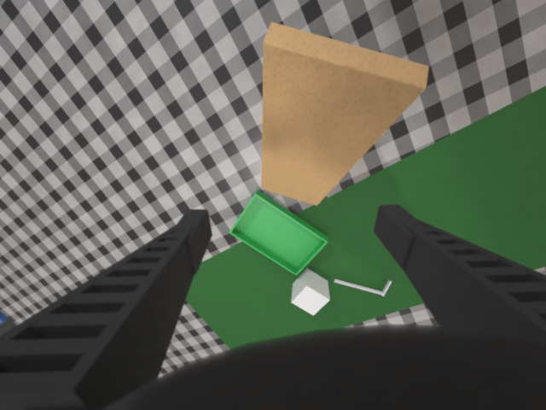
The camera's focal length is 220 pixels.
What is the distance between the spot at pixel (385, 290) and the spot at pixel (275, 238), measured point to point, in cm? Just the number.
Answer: 18.1
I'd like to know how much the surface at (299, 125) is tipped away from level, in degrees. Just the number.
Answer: 51
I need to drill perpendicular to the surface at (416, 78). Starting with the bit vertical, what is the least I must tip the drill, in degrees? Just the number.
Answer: 39
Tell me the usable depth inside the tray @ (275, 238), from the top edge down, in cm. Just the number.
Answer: 1.3
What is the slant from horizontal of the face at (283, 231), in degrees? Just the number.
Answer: 0
